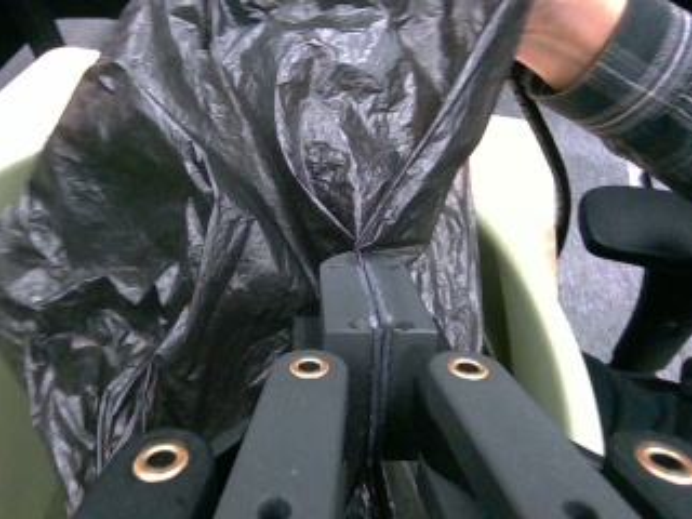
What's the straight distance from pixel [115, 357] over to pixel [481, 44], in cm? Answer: My estimate is 13.0 centimetres.
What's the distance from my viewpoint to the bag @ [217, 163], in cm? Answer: Depth: 12.4 centimetres.
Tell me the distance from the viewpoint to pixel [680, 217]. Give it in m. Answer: 0.436 metres, roughly.
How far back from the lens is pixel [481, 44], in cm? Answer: Estimated at 13.0 centimetres.
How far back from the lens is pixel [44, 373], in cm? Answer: Somewhere near 11.9 centimetres.
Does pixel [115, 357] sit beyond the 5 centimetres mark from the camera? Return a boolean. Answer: True
